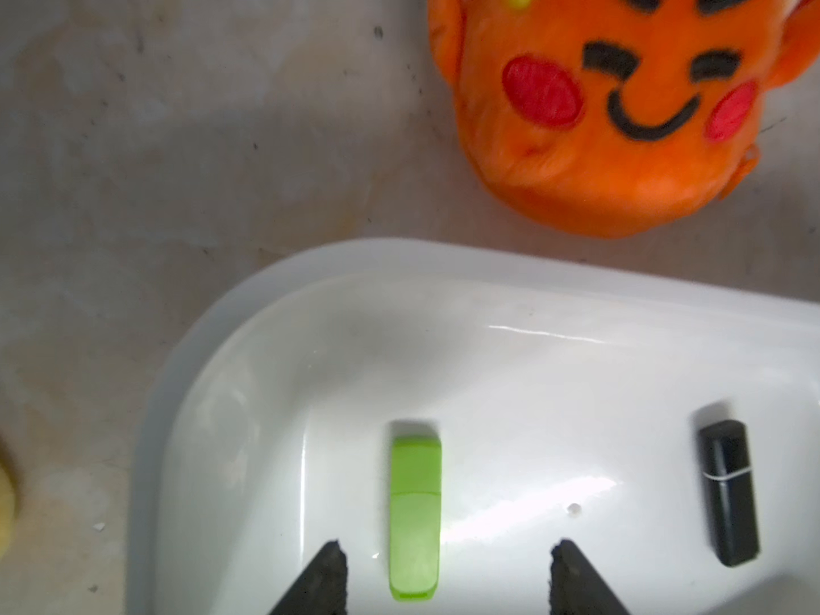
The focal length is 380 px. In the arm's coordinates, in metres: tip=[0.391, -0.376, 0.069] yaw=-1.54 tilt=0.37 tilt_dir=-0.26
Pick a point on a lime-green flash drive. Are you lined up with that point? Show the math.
Lime-green flash drive: at (414, 510)
Where the gripper would land: (449, 469)
Error right in the image ≈ -0.012 m
Error up in the image ≈ -0.009 m
Image right, in the arm's axes = (cos(yaw), sin(yaw)) = (cos(-1.54), sin(-1.54)) = (0.031, -1.000)
Image up, in the arm's axes = (-sin(yaw), cos(yaw)) = (1.000, 0.031)
Move = error right × image right + error up × image up = -0.012 × (0.031, -1.000) + (-0.009) × (1.000, 0.031) = (-0.009, 0.012) m
Goal = tip + move = (0.391, -0.376) + (-0.009, 0.012) = (0.382, -0.364) m
Distance to move = √((-0.009)² + 0.012²) = 0.015 m
Lined up (within 0.02 m)? 0.015 < 0.02, so yes
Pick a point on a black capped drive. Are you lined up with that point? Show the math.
Black capped drive: at (728, 492)
Where the gripper would land: (449, 469)
Error right in the image ≈ 0.107 m
Error up in the image ≈ -0.010 m
Image right, in the arm's axes = (cos(yaw), sin(yaw)) = (cos(-1.54), sin(-1.54)) = (0.031, -1.000)
Image up, in the arm's axes = (-sin(yaw), cos(yaw)) = (1.000, 0.031)
Move = error right × image right + error up × image up = 0.107 × (0.031, -1.000) + (-0.010) × (1.000, 0.031) = (-0.007, -0.107) m
Goal = tip + move = (0.391, -0.376) + (-0.007, -0.107) = (0.384, -0.483) m
Distance to move = √((-0.007)² + (-0.107)²) = 0.107 m
Lined up (within 0.02 m)? 0.107 ≥ 0.02, so no
